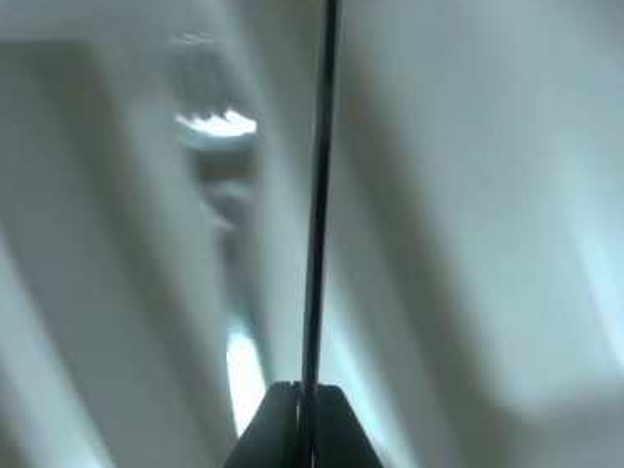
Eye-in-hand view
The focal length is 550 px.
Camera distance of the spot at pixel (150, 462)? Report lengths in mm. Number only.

222

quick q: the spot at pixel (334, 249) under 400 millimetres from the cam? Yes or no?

yes

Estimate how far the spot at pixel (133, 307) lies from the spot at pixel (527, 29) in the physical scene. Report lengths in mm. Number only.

185

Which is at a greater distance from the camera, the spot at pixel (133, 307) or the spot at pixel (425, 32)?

spot at pixel (133, 307)

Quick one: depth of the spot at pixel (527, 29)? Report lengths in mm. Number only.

188

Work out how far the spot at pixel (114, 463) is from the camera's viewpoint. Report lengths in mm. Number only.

207

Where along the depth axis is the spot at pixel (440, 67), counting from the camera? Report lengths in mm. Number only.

195

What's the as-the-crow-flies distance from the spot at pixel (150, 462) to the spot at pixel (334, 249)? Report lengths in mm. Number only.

115

